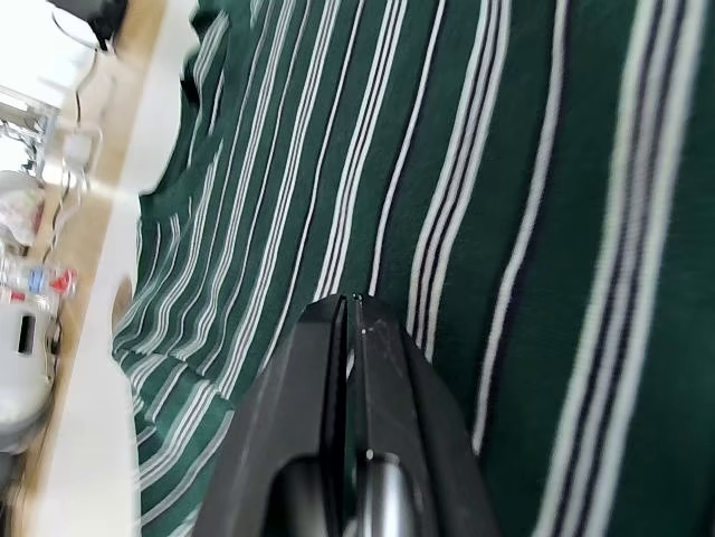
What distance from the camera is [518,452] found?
0.065m

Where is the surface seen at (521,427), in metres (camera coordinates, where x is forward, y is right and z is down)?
(0.066, 0.031, 0.027)

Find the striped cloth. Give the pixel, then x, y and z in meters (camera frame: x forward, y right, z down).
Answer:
(537, 224), at (0.083, 0.044, -0.016)

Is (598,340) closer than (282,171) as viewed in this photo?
Yes

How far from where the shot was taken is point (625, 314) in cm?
5.9

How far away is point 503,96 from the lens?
0.093 m

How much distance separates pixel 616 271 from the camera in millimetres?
61

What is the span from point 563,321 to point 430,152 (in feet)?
0.221

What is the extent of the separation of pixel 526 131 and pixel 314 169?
0.073m

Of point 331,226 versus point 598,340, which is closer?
point 598,340

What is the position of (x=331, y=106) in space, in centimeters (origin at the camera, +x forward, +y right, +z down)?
(14.5, -1.3, -7.7)

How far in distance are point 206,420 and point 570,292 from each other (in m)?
0.142

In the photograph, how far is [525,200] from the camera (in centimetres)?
8.7

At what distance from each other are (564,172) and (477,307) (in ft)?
0.129

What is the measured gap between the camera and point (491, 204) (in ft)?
0.302

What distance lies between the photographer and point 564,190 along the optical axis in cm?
8.1

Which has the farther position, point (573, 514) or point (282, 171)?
point (282, 171)

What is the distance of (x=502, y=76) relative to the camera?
9.4 centimetres
